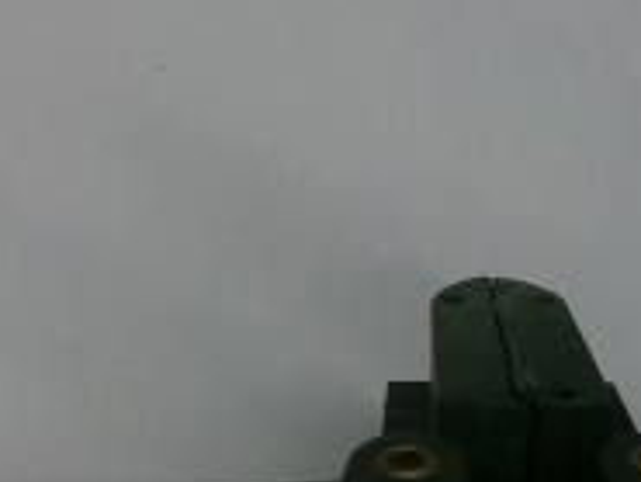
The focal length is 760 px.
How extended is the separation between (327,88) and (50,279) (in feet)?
0.212

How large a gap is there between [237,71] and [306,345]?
60 mm

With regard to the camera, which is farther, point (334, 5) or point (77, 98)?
point (334, 5)

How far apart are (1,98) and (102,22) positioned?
2.5cm

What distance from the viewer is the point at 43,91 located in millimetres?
148

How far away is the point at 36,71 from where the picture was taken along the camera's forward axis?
0.150m

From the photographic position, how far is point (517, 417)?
6.6 cm

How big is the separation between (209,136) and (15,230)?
0.123 feet

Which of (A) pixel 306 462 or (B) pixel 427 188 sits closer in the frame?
(A) pixel 306 462

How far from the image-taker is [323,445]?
0.120 meters

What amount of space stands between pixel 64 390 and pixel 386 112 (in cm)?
8.0

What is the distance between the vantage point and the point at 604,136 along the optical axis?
0.160 m

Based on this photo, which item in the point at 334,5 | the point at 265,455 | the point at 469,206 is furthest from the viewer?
the point at 334,5

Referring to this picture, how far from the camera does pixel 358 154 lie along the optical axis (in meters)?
0.149

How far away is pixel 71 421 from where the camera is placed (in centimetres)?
11.8

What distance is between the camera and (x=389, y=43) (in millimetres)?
165

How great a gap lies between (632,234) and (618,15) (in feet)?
0.207

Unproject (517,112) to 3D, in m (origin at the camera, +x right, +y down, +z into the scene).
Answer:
(0.043, -0.028, 0.160)

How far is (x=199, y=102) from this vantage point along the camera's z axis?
0.151 metres

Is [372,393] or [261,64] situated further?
[261,64]

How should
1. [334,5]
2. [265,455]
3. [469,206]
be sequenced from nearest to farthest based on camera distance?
1. [265,455]
2. [469,206]
3. [334,5]

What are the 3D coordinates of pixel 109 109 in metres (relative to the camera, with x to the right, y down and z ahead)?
(-0.038, -0.024, 0.148)

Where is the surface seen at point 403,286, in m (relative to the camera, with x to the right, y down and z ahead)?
(0.015, 0.008, 0.136)
